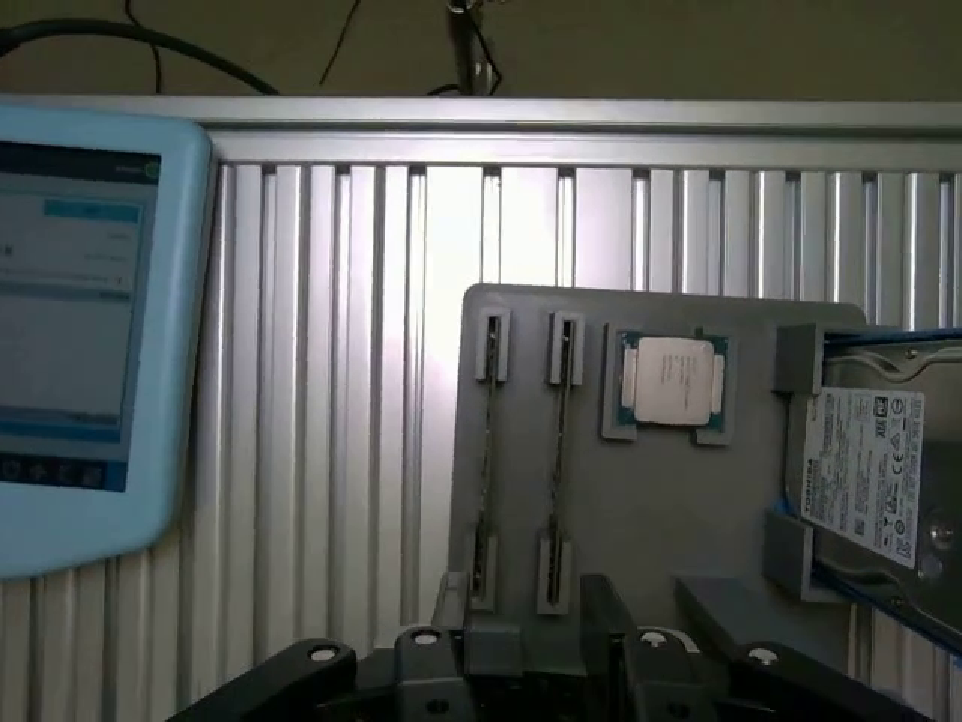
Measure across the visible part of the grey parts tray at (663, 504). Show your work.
Real size ~ 16.7 cm
Edges: (455, 461), (780, 481)
Size in pixels = sqrt((780 - 455)**2 + (481 - 461)**2) = 326 px
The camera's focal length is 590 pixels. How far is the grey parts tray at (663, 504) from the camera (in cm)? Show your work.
Distance from the camera = focal length * real size / size in pixels = 590 * 16.7 / 326 = 30.2 cm
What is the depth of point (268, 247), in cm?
32.2
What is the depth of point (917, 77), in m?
1.200
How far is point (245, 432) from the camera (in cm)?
31.5
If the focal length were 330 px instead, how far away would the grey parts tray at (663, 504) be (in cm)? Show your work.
Distance from the camera = focal length * real size / size in pixels = 330 * 16.7 / 326 = 16.9 cm
